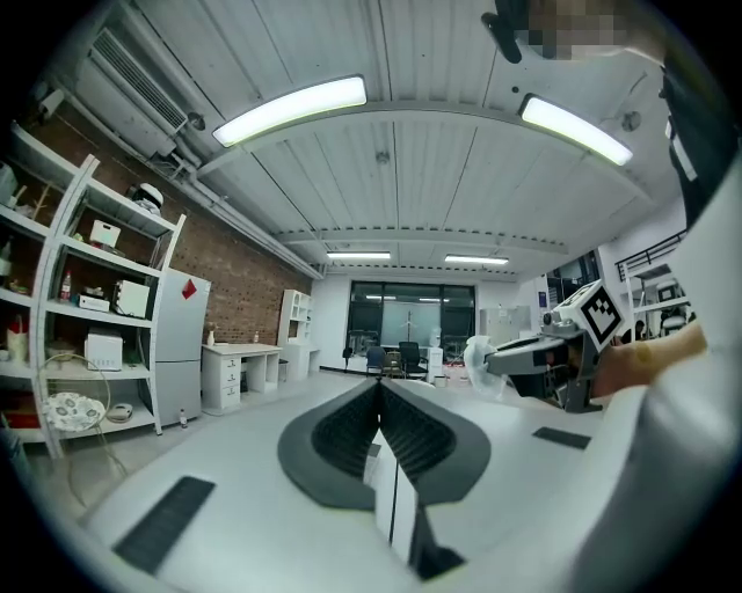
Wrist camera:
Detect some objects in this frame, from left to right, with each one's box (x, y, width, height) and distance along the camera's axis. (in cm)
white desk: [202, 344, 80, 66]; 166.2 cm
black office chair: [366, 346, 20, 30]; 380.0 cm
black office chair: [399, 342, 29, 37]; 367.1 cm

